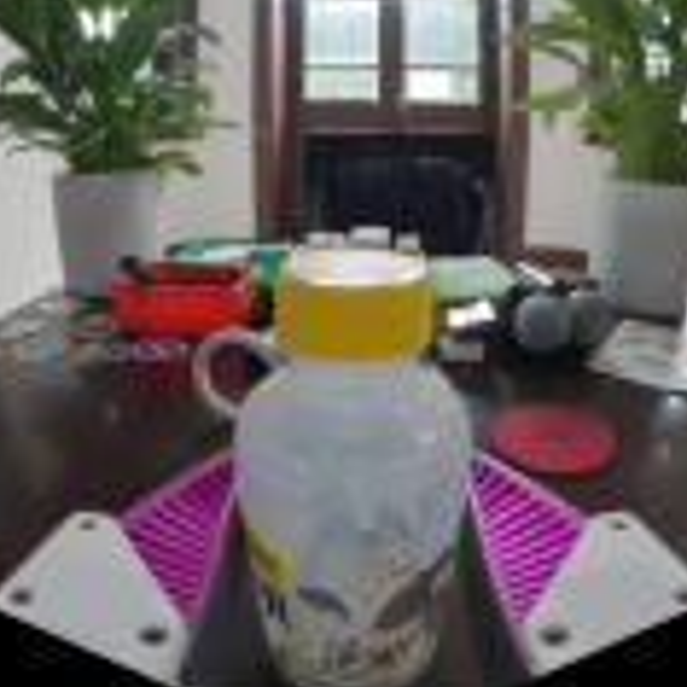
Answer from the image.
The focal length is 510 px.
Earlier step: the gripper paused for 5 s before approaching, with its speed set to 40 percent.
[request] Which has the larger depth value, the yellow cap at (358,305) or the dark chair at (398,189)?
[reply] the dark chair
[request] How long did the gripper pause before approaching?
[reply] 5 s
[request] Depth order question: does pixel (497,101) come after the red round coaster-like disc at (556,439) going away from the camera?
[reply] yes
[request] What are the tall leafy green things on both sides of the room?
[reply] Potted plants
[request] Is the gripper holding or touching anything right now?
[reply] It looks like a translucent bottle is between its jaws, though it isn't clear whether they are touching it.
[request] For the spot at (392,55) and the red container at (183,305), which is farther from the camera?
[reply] the spot at (392,55)
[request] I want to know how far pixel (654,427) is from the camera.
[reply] 33.1 centimetres
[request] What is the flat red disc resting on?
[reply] The red disc is resting on the dark tabletop.
